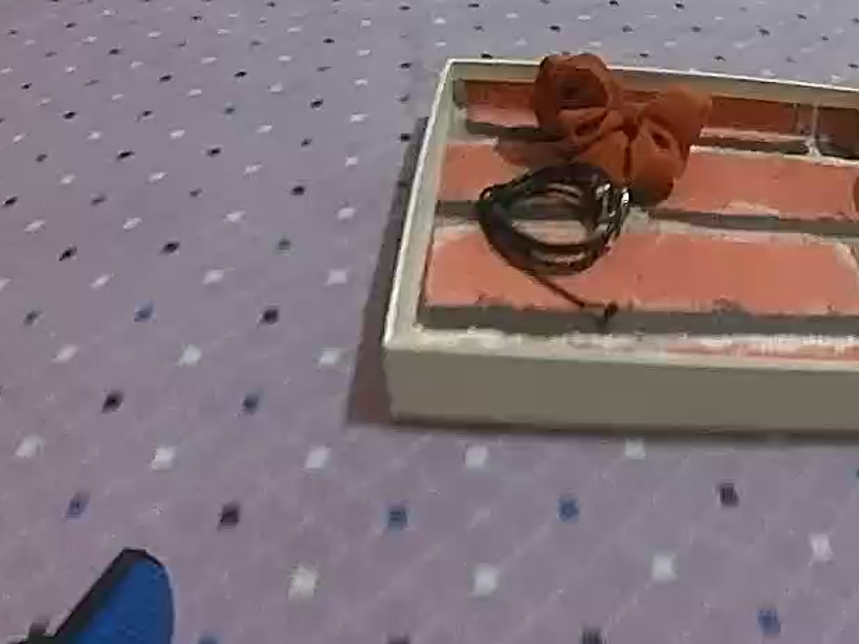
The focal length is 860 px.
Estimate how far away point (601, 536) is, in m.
0.257
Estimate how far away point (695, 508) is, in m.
0.266
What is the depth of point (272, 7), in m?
0.633
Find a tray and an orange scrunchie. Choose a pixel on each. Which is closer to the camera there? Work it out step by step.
Tray: at (770, 300), depth ≈ 35.5 cm
Orange scrunchie: at (639, 143), depth ≈ 39.9 cm
Depths: 35.5 < 39.9
Closer to the camera: tray
